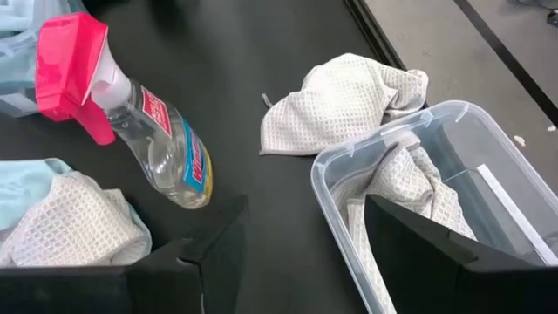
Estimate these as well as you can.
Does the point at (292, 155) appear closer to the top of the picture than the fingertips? yes
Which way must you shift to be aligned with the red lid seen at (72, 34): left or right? left
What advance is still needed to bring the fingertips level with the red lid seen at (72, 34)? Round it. 10 centimetres
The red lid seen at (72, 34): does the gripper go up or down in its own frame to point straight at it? up
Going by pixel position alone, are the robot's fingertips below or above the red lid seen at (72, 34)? below
